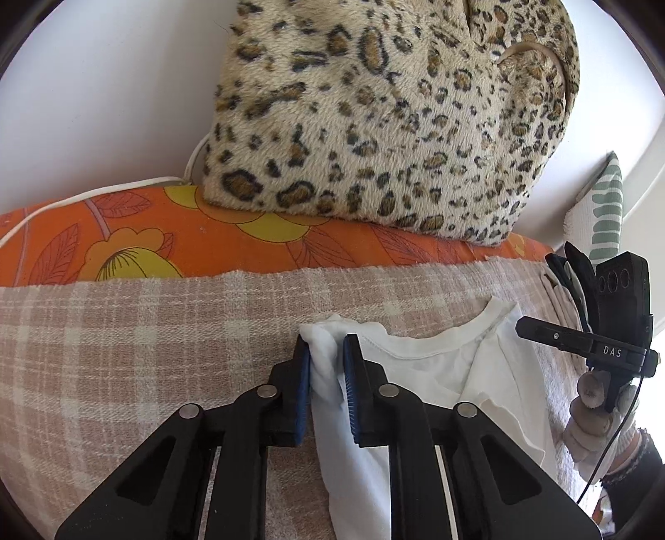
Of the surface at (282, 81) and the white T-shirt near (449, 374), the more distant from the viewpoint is the white T-shirt near (449, 374).
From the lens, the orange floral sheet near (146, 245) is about 5.0 in away.
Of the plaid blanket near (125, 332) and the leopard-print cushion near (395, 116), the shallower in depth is the plaid blanket.
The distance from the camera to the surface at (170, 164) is 6.7 in.
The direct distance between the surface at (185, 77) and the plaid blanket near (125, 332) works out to 7.2 in.
